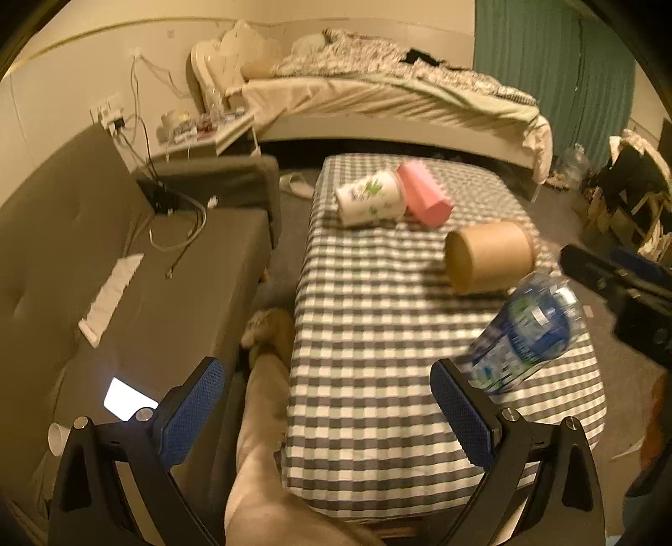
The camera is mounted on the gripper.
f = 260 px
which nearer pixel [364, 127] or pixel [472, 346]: pixel [472, 346]
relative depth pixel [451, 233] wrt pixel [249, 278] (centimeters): -40.4
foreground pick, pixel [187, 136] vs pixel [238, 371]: pixel [238, 371]
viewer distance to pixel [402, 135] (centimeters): 116.2
